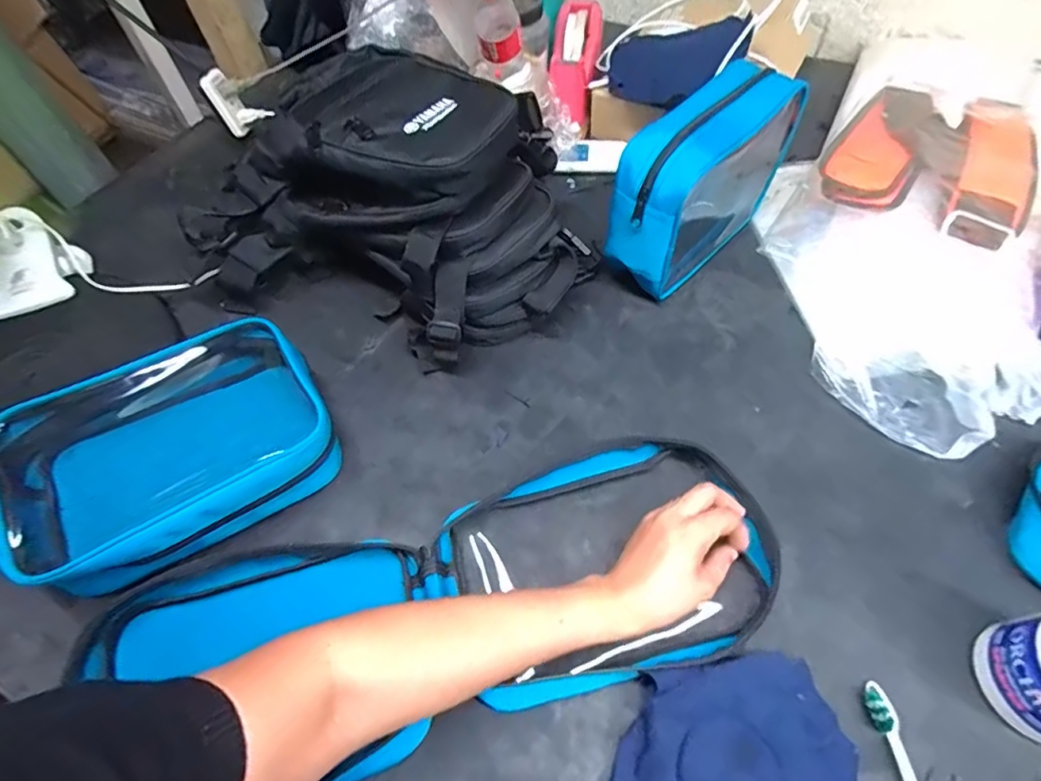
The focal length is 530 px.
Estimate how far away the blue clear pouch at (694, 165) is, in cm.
58.9
